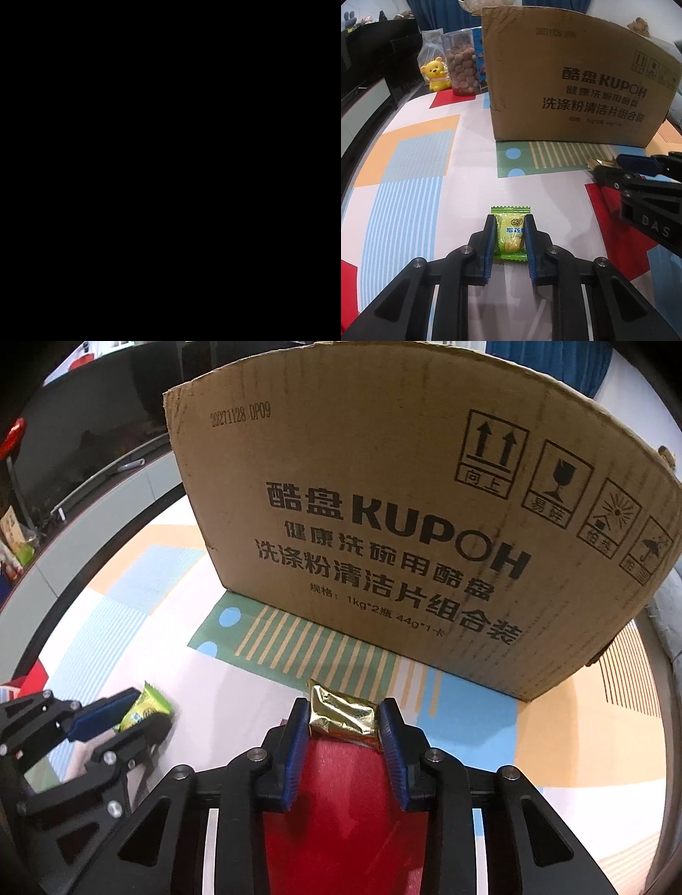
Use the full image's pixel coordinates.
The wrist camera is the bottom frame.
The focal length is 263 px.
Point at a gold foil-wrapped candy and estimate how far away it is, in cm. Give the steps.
Pixel: (341, 716)
Edge pixels: (336, 739), (351, 696)
Size in the image = sqrt((351 - 336)^2 + (739 - 696)^2) = 46 px
Physical size: about 2.2 cm
Depth = focal length * physical size / size in the image = 263 * 2.2 / 46 = 12.6 cm
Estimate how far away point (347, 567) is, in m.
0.113
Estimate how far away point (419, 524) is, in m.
0.081
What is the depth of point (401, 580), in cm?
10.6
